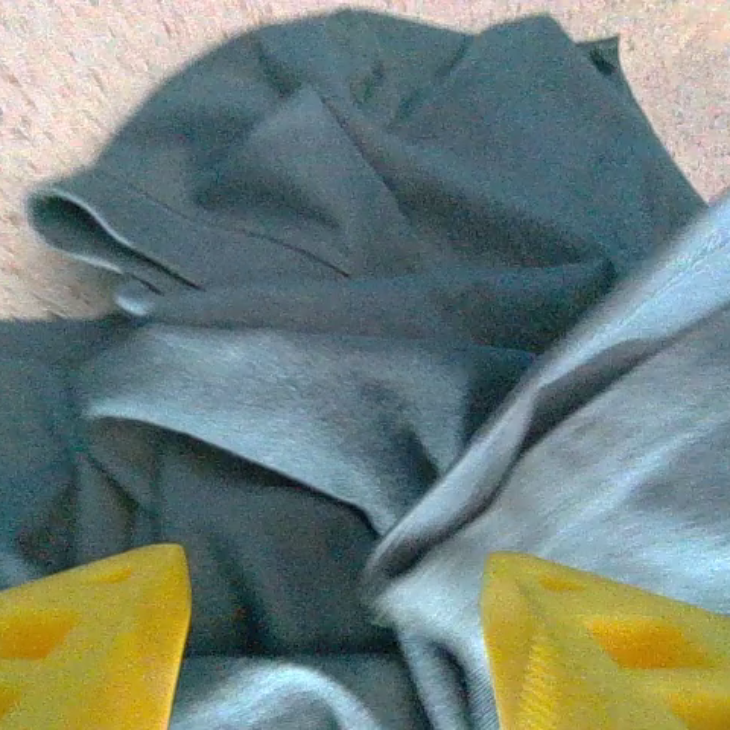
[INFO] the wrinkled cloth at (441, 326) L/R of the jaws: Right.
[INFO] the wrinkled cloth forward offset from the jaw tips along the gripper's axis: 8 cm.
